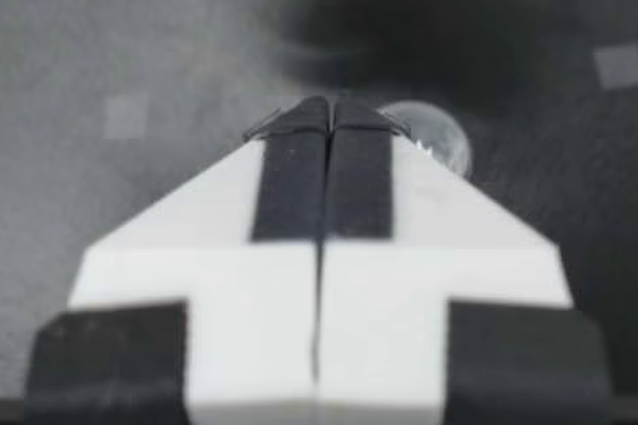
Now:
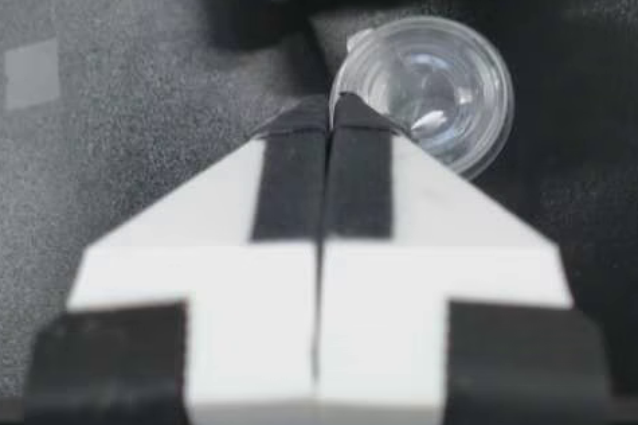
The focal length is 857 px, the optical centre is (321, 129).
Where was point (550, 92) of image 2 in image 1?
[495, 164]
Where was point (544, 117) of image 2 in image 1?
[490, 181]
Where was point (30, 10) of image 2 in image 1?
[127, 67]
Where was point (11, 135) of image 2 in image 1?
[105, 154]
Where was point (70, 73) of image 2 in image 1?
[153, 115]
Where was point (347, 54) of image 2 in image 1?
hidden
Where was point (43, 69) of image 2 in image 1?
[134, 110]
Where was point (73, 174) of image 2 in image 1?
[149, 186]
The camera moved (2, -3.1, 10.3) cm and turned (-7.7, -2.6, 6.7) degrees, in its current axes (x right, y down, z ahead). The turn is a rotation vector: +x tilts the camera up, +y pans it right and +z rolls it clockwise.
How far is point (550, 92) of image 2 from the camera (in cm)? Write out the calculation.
In image 1: (495, 164)
Lens distortion: small
Corrected for the turn = (495, 164) rotated by (7.7, 2.6, -6.7) degrees = (533, 25)
Parallax in y = 25 - 92 = -67 px
Pixels from centre = 25 - 129 = -104 px
Depth = (focal length * move down - pixels from centre * move ahead) / parallax = (857 * (-3.1) - (-104) * 10.3) / (-67) = (-2656.7 - (-1071.2)) / (-67) = -1585.5 / (-67) = 23.7 cm
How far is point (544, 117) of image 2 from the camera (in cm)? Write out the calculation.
In image 1: (490, 181)
Lens distortion: small
Corrected for the turn = (490, 181) rotated by (7.7, 2.6, -6.7) degrees = (529, 43)
Parallax in y = 43 - 117 = -74 px
Pixels from centre = 43 - 129 = -86 px
Depth = (focal length * move down - pixels from centre * move ahead) / parallax = (857 * (-3.1) - (-86) * 10.3) / (-74) = (-2656.7 - (-885.8)) / (-74) = -1770.9 / (-74) = 23.9 cm
